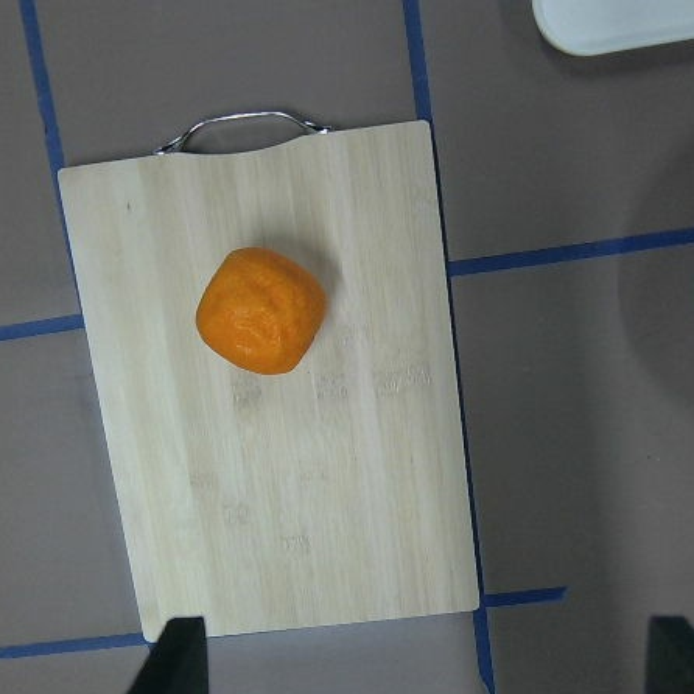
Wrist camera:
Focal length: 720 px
How wide is the orange seen at [262, 307] from the gripper's point of view?
6.7 centimeters
I want to know how far the orange seen at [262, 307] is from the camera.
40.3 centimeters
